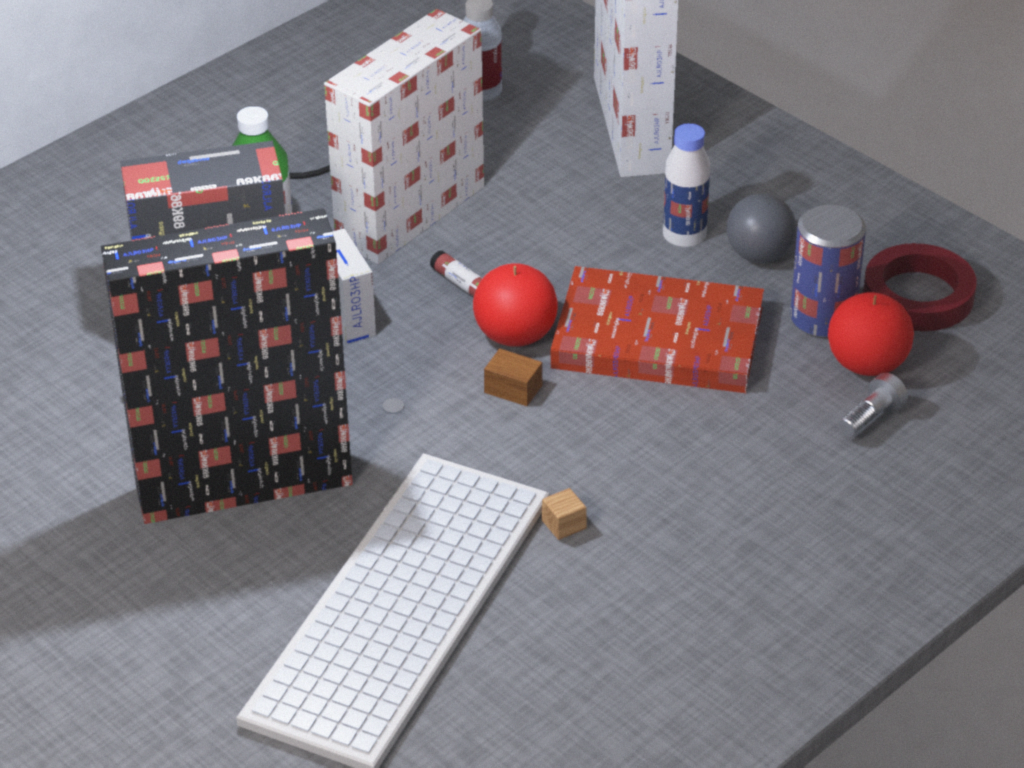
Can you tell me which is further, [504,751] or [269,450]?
[269,450]

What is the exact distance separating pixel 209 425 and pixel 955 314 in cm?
76.5

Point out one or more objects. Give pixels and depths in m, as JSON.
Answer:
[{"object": "keyboard", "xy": [394, 614], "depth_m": 2.205}]

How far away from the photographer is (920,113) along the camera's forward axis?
152.55 inches

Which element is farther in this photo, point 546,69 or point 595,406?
point 546,69

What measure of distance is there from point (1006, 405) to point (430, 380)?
559 mm

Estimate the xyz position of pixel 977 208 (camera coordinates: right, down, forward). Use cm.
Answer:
(68.4, -25.8, 369.5)

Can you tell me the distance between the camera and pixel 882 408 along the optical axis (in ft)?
7.865

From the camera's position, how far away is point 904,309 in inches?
96.03

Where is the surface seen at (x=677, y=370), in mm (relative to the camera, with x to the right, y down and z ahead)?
(161, -13, 2443)

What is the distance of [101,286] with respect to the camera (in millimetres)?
2575

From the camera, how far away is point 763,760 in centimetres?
210.0

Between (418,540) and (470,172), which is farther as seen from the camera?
(470,172)

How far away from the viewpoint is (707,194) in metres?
2.589

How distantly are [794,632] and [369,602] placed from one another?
1.229 ft

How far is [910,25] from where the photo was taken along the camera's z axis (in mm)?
4057

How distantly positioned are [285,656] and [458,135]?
2.221ft

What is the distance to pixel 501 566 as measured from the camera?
88.74 inches
